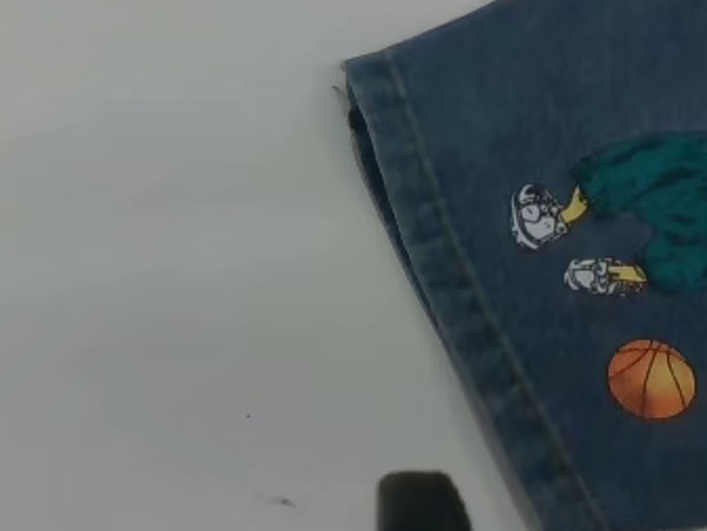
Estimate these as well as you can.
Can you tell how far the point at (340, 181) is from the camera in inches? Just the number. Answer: 17.7
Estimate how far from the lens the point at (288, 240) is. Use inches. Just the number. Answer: 17.2
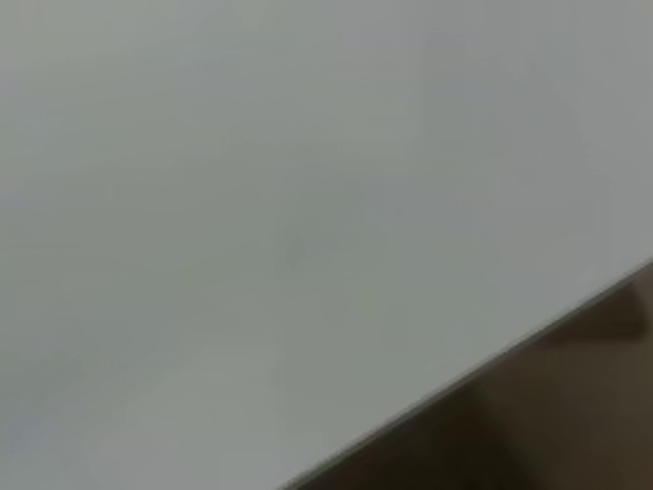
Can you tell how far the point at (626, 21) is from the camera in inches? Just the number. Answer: 17.1
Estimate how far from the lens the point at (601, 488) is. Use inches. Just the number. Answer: 43.0
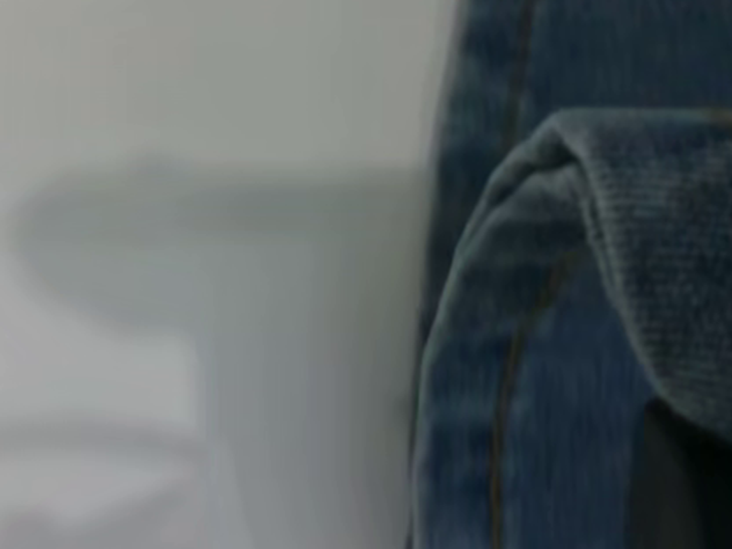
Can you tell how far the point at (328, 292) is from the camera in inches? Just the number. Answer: 7.7
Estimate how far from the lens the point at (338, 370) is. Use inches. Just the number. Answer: 7.6
